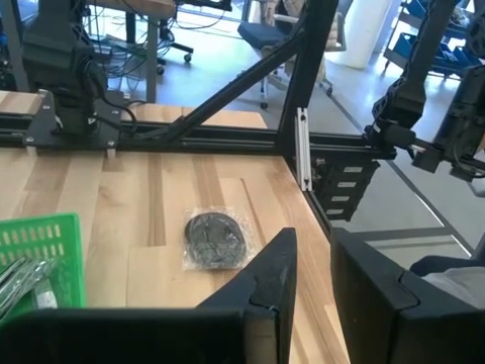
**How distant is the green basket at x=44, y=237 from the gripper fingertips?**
35.7 centimetres

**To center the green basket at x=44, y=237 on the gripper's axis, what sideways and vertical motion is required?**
26.9 centimetres to the left; 11.4 centimetres down

